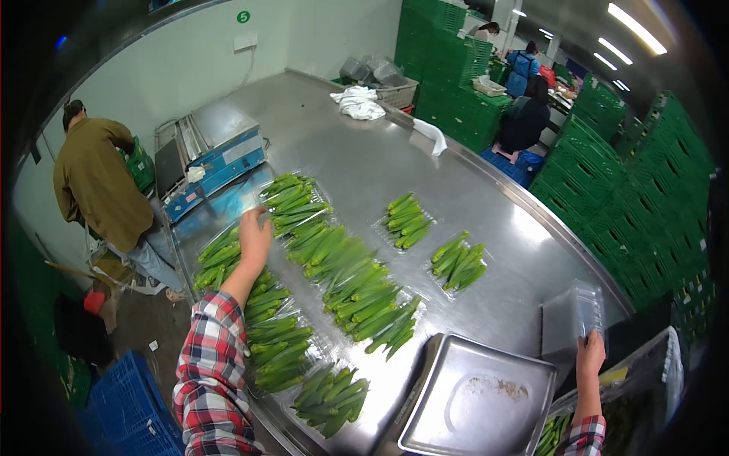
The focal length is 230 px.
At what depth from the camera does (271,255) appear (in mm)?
581

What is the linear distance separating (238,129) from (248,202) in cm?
24.6

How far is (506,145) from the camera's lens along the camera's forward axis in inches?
73.79

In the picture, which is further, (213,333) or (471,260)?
(471,260)

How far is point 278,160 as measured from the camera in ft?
2.715

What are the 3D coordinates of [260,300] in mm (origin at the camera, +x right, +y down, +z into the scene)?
(-243, 162, 468)

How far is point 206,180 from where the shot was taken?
0.606 metres

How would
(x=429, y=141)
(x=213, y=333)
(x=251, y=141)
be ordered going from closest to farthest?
(x=213, y=333) < (x=251, y=141) < (x=429, y=141)

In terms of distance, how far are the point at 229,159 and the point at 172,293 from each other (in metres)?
1.120

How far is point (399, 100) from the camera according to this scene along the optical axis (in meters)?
1.930

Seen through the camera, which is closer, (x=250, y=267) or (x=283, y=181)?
(x=250, y=267)

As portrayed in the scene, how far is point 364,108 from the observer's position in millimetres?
949

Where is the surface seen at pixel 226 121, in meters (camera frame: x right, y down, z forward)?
(-0.501, -0.375, 0.647)

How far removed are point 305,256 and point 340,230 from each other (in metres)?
0.102

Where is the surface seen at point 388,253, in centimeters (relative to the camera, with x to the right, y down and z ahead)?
(5.0, 6.6, 61.2)

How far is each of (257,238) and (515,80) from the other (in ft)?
9.103

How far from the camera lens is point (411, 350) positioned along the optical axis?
48.4cm

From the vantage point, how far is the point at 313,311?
49.0cm

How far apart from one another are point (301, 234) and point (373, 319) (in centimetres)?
27.3

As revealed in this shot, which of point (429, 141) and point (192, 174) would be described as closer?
point (192, 174)

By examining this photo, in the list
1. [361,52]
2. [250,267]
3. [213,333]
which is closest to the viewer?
[213,333]

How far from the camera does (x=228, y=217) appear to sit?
0.658m

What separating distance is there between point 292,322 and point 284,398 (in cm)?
17.5
